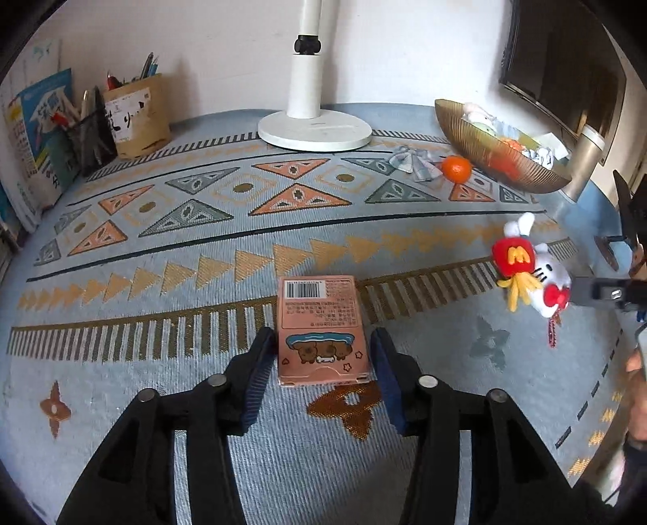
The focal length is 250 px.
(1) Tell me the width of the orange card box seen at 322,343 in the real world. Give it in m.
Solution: 0.039m.
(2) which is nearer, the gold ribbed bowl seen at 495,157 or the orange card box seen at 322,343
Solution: The orange card box.
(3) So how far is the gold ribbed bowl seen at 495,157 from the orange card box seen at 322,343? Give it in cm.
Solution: 30.1cm.
